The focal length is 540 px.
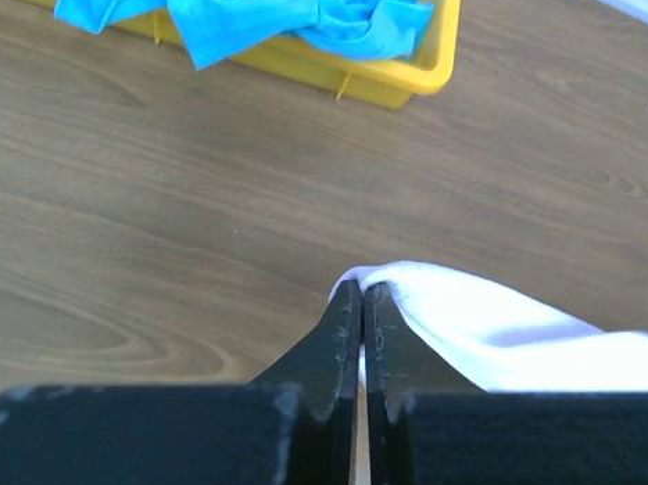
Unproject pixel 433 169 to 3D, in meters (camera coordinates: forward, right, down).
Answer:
(0.393, 0.081, -0.054)

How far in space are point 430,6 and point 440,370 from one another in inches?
13.49

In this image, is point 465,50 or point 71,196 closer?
point 71,196

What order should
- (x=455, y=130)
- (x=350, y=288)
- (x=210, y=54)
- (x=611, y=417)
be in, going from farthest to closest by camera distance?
(x=455, y=130) → (x=210, y=54) → (x=350, y=288) → (x=611, y=417)

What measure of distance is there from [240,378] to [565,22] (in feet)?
1.345

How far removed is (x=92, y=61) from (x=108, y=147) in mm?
61

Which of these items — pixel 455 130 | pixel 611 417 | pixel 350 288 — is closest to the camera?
pixel 611 417

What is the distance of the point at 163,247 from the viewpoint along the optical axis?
1.104 ft

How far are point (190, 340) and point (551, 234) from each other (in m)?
0.270

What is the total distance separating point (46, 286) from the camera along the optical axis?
31.7 centimetres

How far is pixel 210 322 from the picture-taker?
0.331m

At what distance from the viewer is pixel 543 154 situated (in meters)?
0.420

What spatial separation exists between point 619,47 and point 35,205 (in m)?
0.490

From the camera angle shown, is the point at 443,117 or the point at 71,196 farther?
the point at 443,117

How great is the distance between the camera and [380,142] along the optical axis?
0.389m

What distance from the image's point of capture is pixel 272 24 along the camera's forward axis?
0.914ft

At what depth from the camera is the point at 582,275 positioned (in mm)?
398

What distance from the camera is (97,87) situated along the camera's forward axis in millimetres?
354

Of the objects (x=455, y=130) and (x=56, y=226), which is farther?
(x=455, y=130)

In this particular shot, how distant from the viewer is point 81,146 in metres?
0.342

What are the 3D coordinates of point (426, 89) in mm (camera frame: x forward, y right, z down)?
(342, 66, -99)

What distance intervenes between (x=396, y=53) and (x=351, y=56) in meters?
0.043

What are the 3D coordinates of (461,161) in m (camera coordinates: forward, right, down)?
(0.401, 0.104, -0.061)
